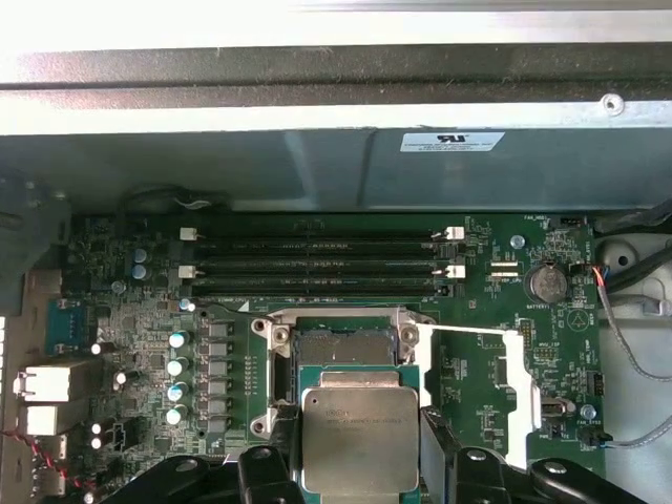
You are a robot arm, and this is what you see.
Prompt: Which one's further back, the surface at (657, 238) or the cpu at (359, 420)?
Options: the cpu at (359, 420) | the surface at (657, 238)
Response: the surface at (657, 238)

Prompt: Which one's further back, the surface at (510, 148) or the surface at (27, 449)?
Options: the surface at (27, 449) | the surface at (510, 148)
Response: the surface at (27, 449)

Prompt: Which one's further back, the surface at (593, 179) or the surface at (525, 482)?
Options: the surface at (525, 482) | the surface at (593, 179)
Response: the surface at (593, 179)

Prompt: Which one's further back, the surface at (474, 205) or the surface at (277, 182)?
Options: the surface at (277, 182) | the surface at (474, 205)
Response: the surface at (474, 205)

